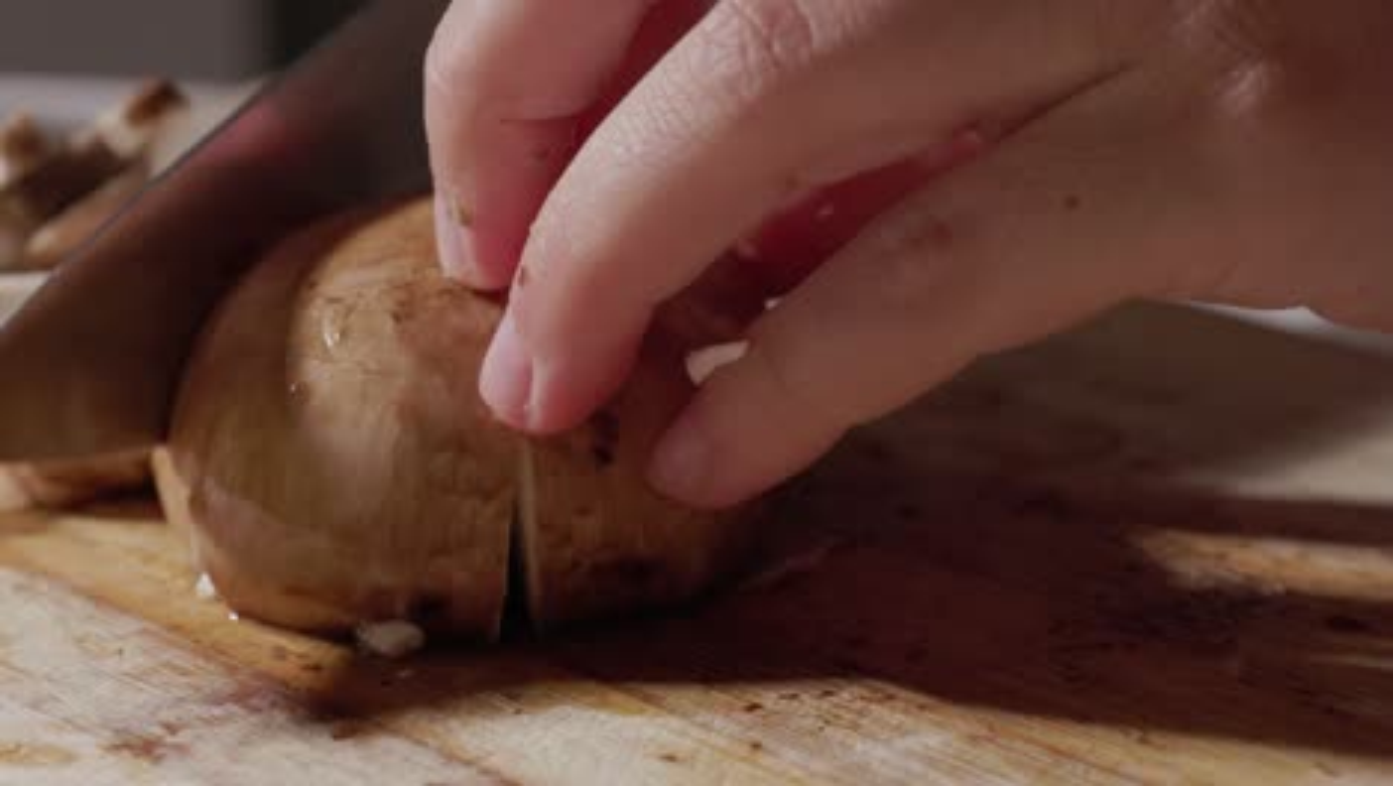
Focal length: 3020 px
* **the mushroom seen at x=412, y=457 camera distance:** 0.274 metres
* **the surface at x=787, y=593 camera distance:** 0.291 metres
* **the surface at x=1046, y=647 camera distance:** 0.281 metres
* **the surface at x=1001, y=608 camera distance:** 0.289 metres
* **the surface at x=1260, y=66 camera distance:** 0.266 metres
